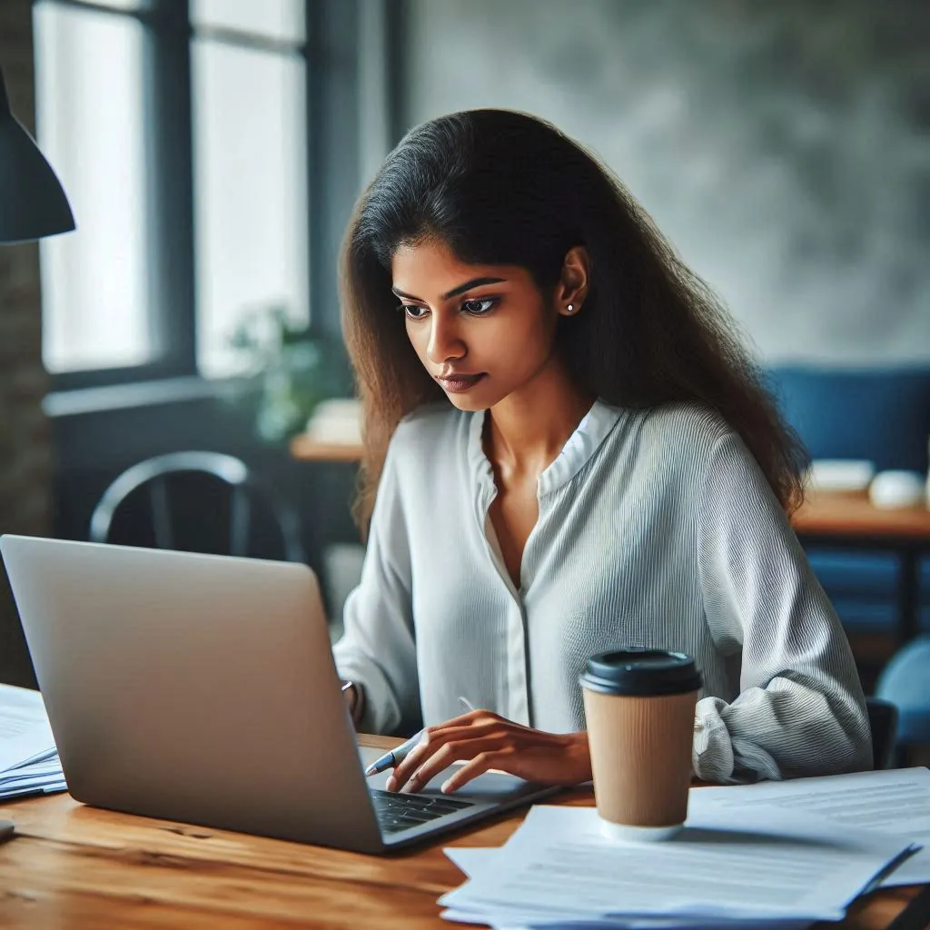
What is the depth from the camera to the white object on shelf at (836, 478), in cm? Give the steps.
Edges: (807, 475), (873, 475)
Physical span across the view ≈ 17.6 cm
Span in pixels = 873 - 807 = 66 px
Focal length ≈ 1420 px
Distance from the camera = focal length · physical span / span in pixels = 1420 · 17.6 / 66 = 378.7 cm
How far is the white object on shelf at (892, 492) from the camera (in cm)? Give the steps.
Edges: (868, 489), (924, 489)
Physical span across the view ≈ 13.4 cm
Span in pixels = 924 - 868 = 56 px
Distance from the camera = focal length · physical span / span in pixels = 1420 · 13.4 / 56 = 339.8 cm
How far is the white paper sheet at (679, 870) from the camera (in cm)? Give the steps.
Edges: (442, 903), (908, 844)
Physical span across the view ≈ 32.3 cm
Span in pixels = √((908 - 442)² + (903 - 844)²) = 470 px
Distance from the camera = focal length · physical span / span in pixels = 1420 · 32.3 / 470 = 97.6 cm
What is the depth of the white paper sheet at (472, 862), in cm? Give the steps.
Edges: (443, 851), (499, 851)
Physical span across the view ≈ 4.1 cm
Span in pixels = 499 - 443 = 56 px
Distance from the camera = focal length · physical span / span in pixels = 1420 · 4.1 / 56 = 104.0 cm
